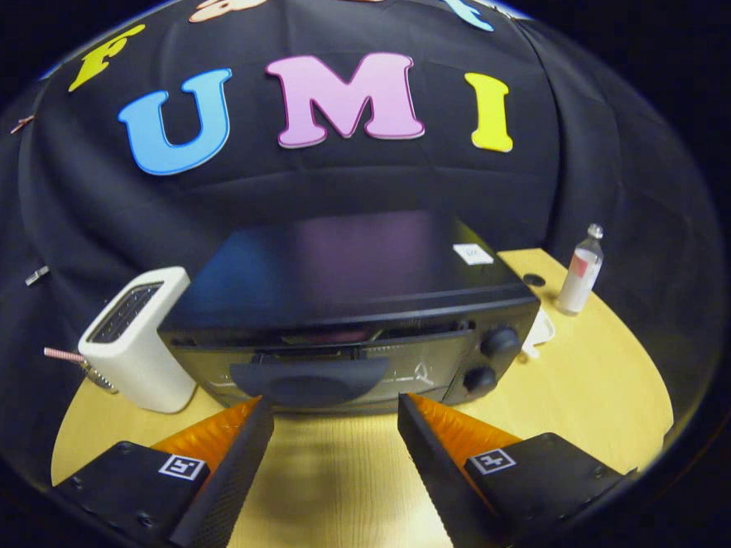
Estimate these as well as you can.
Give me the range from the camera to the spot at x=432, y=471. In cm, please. approx. 8 cm
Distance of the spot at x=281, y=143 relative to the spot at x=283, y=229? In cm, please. approx. 40 cm
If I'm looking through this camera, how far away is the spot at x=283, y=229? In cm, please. approx. 34 cm
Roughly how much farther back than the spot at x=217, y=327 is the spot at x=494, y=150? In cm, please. approx. 53 cm
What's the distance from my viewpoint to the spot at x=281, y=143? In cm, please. approx. 58 cm
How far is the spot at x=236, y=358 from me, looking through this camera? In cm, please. approx. 18 cm
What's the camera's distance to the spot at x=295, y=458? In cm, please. approx. 22 cm
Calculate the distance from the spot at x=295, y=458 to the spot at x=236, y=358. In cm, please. approx. 17 cm
